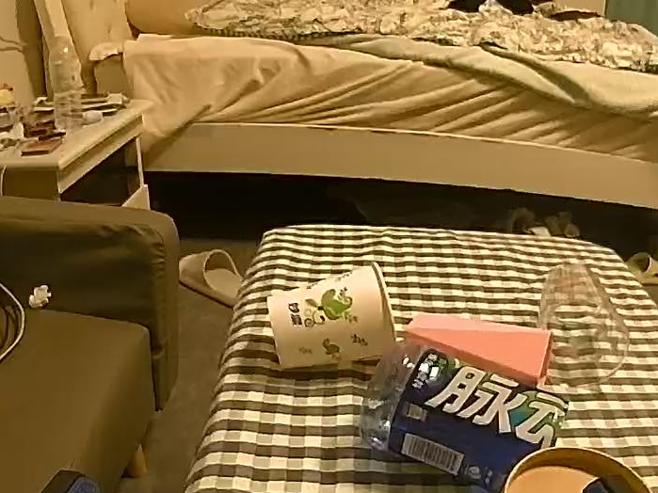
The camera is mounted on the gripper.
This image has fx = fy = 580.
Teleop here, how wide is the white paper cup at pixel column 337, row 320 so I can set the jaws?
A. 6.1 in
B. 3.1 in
B
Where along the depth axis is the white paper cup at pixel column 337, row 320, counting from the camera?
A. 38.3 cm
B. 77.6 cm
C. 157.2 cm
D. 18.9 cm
A
